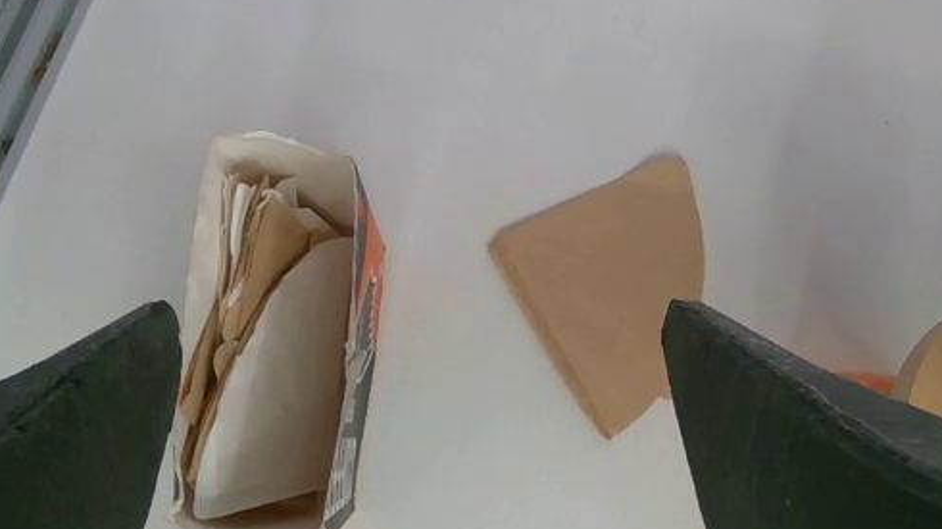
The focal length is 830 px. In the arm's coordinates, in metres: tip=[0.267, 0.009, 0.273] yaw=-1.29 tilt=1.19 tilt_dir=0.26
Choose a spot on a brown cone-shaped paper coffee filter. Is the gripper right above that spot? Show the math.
Brown cone-shaped paper coffee filter: pixel (598, 258)
Going straight down, the gripper lands at: (396, 424)
Offset right in the picture ≈ 0.104 m
Offset up in the picture ≈ 0.083 m
Picture right, in the arm's axes = (cos(yaw), sin(yaw)) = (cos(-1.29), sin(-1.29)) = (0.277, -0.961)
Picture up, in the arm's axes = (-sin(yaw), cos(yaw)) = (0.961, 0.277)
Move = offset right × picture right + offset up × picture up = 0.104 × (0.277, -0.961) + 0.083 × (0.961, 0.277) = (0.109, -0.077) m
New position = tip + move = (0.267, 0.009) + (0.109, -0.077) = (0.376, -0.068) m
Length of the move = √(0.109² + (-0.077)²) = 0.133 m
Lined up (within 0.02 m)? 0.133 ≥ 0.02, so no
